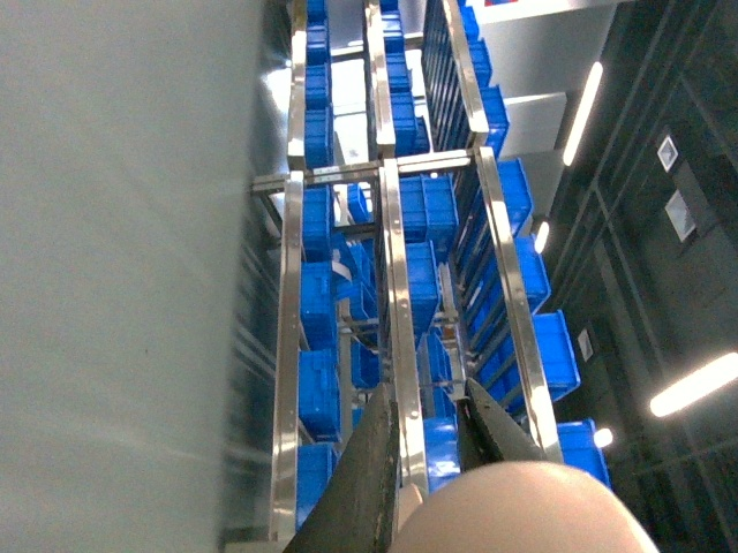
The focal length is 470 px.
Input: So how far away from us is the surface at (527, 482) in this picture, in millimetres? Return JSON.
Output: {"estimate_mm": 67}
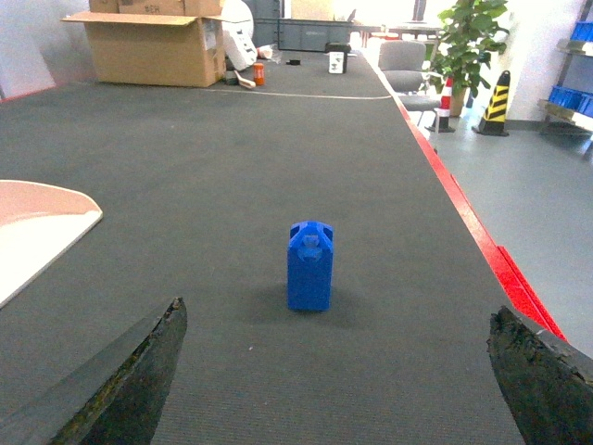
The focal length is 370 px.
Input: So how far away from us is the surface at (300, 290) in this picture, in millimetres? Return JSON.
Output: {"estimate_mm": 382}
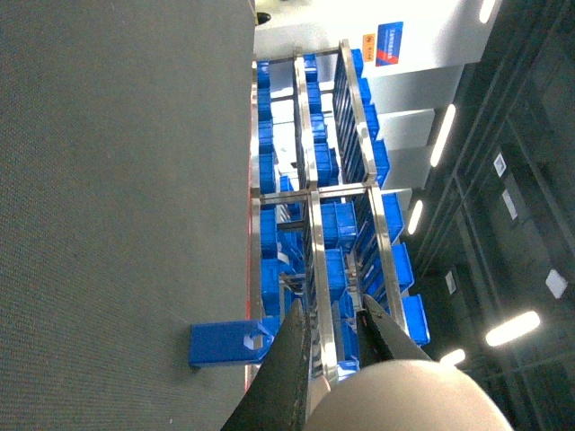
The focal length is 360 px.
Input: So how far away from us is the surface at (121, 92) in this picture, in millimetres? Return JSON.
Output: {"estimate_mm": 335}
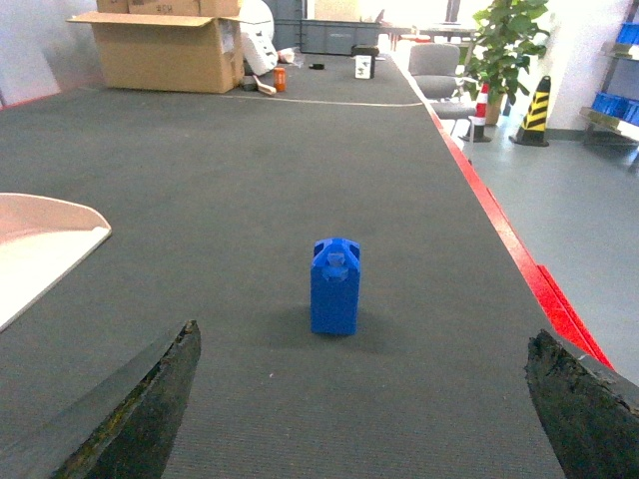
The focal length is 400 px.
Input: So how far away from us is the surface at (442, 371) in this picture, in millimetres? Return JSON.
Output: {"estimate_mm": 359}
